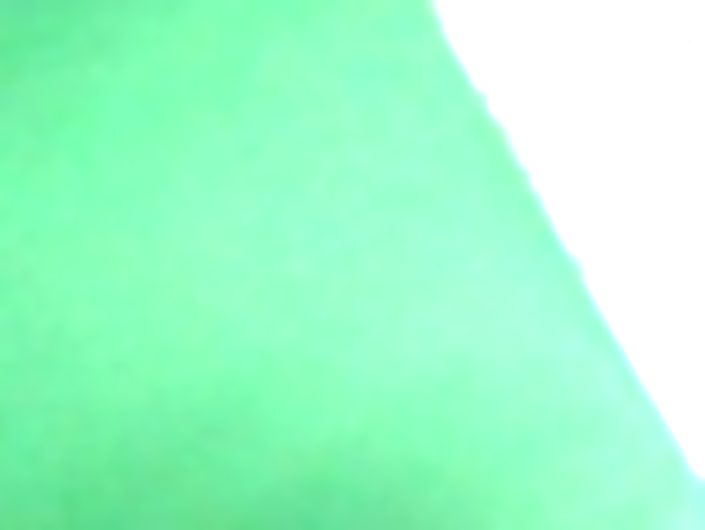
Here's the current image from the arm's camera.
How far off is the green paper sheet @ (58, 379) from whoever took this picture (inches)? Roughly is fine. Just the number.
3
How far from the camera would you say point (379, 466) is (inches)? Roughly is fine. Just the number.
3
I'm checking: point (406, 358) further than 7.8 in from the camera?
No
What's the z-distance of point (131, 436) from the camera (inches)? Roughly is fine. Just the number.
3
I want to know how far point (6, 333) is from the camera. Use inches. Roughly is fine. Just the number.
3
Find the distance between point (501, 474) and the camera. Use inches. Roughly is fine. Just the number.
4
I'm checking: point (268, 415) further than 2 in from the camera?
Yes
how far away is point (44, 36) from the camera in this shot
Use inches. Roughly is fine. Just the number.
3
